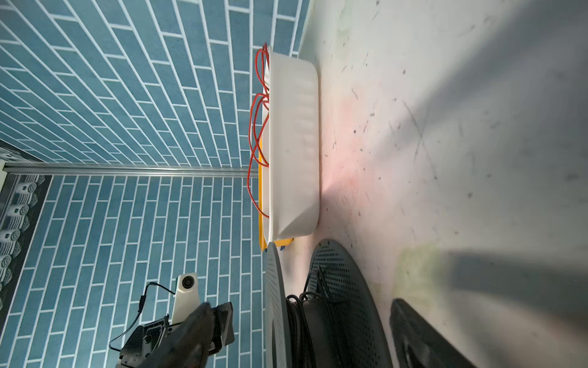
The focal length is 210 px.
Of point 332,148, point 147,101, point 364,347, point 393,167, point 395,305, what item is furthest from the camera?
point 147,101

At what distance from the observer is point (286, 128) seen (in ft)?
0.786

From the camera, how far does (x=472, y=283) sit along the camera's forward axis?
0.083 meters

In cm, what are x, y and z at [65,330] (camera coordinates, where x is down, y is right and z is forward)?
(40.6, -74.4, 65.5)

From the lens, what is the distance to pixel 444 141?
0.097 m

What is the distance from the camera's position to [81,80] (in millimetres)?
458

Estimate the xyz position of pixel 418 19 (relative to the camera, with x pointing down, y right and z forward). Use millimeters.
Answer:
(-87, 64, 112)

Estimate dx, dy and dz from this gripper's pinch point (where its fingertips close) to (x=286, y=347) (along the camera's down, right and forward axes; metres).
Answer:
(0.039, -0.007, 0.034)

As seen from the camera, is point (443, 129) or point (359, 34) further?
point (359, 34)

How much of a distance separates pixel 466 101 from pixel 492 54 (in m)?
0.016

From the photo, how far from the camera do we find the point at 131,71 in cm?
44.9

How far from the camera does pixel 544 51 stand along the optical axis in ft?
0.209

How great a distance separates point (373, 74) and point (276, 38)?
0.341m

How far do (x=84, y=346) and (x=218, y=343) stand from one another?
2.141 ft

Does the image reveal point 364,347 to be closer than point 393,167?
No

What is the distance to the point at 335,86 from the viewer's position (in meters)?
0.218

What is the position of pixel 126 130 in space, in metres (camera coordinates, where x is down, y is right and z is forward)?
(-0.177, -0.524, 0.627)

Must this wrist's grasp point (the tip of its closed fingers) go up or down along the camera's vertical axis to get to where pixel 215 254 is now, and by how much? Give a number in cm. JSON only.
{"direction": "down", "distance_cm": 17.8}

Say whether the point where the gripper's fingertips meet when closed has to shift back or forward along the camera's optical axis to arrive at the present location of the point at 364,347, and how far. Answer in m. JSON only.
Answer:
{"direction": "forward", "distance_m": 0.061}

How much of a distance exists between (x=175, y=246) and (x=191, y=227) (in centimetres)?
8.2

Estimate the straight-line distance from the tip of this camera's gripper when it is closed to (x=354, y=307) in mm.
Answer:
100

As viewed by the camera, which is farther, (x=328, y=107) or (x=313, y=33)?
(x=313, y=33)

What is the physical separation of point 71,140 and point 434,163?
96.9cm

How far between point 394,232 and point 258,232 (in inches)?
31.29

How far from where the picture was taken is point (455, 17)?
0.300 ft

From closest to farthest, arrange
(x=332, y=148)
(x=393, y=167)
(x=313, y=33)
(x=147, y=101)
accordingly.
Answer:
(x=393, y=167), (x=332, y=148), (x=313, y=33), (x=147, y=101)

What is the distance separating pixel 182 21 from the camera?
367 millimetres
